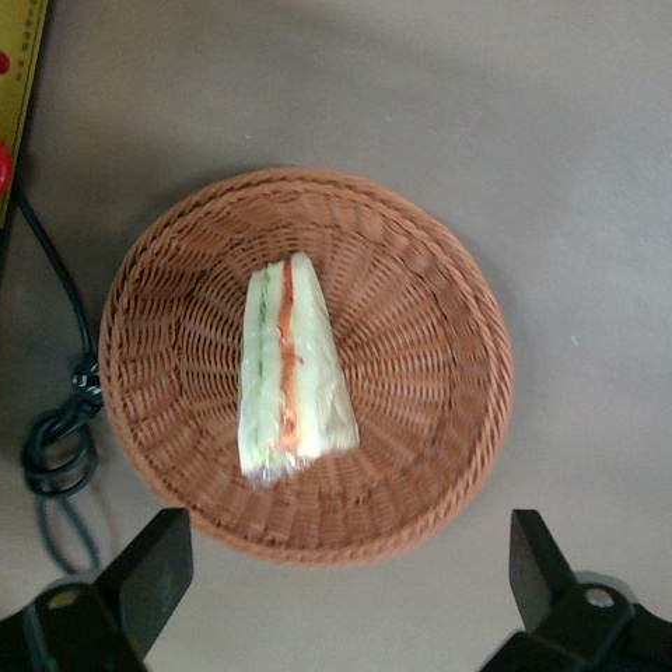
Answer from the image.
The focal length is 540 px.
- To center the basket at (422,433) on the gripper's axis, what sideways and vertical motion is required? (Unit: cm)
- Right by 3.4 cm / down by 6.1 cm.
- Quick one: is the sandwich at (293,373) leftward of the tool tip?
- Yes.
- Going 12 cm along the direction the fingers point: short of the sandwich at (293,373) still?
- Yes.
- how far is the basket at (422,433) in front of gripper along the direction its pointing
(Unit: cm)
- Approx. 25.4 cm.
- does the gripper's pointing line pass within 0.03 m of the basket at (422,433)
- No.
